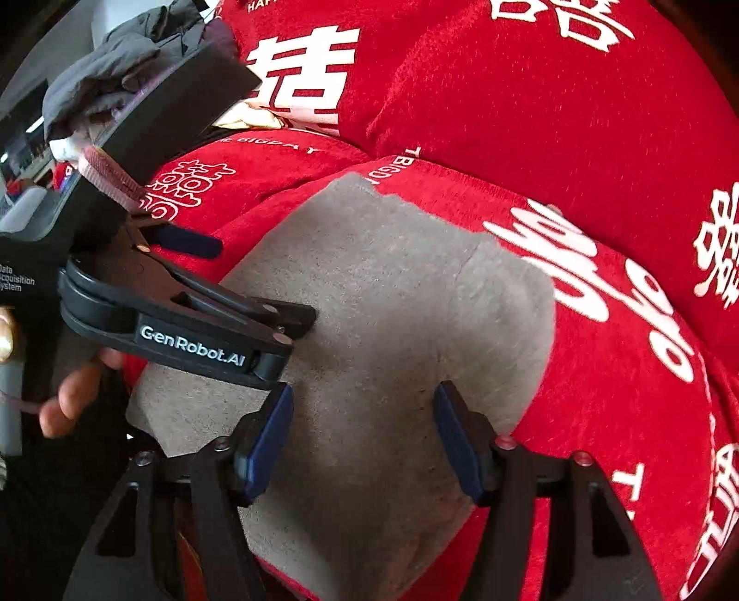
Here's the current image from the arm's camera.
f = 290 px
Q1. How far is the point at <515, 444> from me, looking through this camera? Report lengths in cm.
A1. It's about 7.1 centimetres away.

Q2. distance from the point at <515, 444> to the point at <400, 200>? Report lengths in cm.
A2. Roughly 22.4 centimetres.

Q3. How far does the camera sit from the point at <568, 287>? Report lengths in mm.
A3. Approximately 233 millimetres.

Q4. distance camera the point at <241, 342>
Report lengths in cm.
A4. Around 8.2 centimetres.

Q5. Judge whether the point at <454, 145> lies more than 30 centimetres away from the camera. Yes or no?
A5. yes

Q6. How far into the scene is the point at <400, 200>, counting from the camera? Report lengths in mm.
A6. It's about 242 millimetres away.

